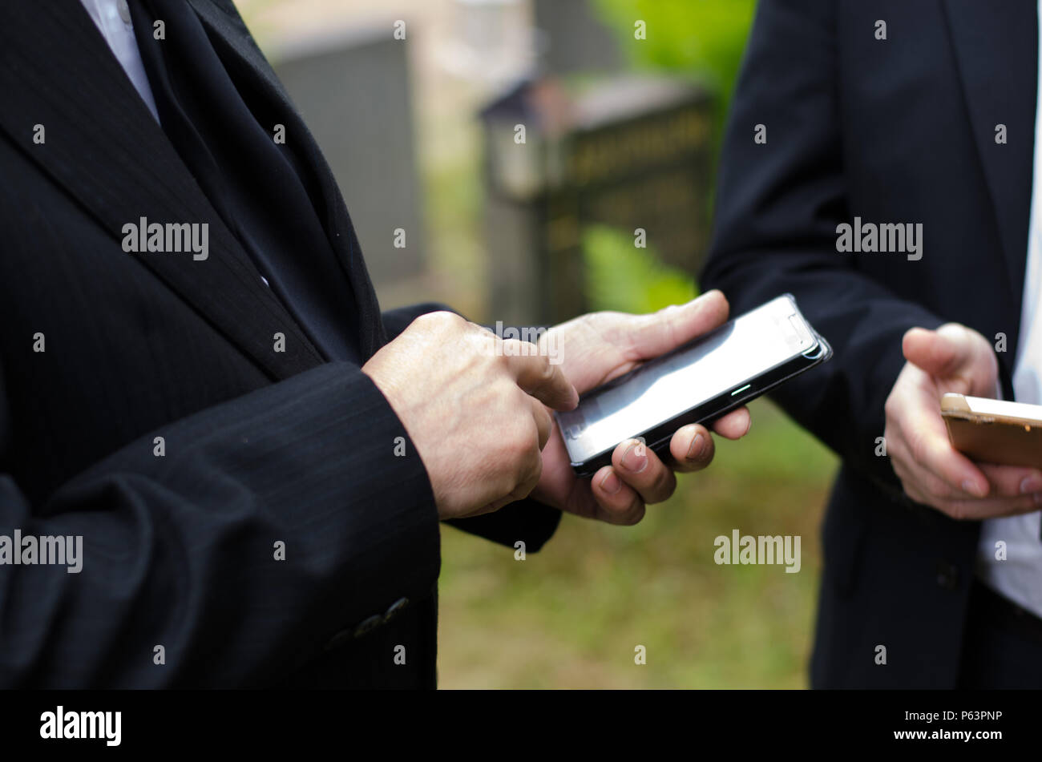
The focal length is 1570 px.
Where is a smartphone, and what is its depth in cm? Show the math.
Location: (693, 383)
Edge pixels: (566, 445), (812, 327)
Span in pixels = √((812 − 566)² + (445 − 327)²) = 273 px
Actual span ≈ 12.5 cm
Depth = focal length × actual span / span in pixels = 1570 × 12.5 / 273 = 71.9 cm
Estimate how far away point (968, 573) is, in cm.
78.8
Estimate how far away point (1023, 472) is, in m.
0.709
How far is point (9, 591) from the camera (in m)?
0.525
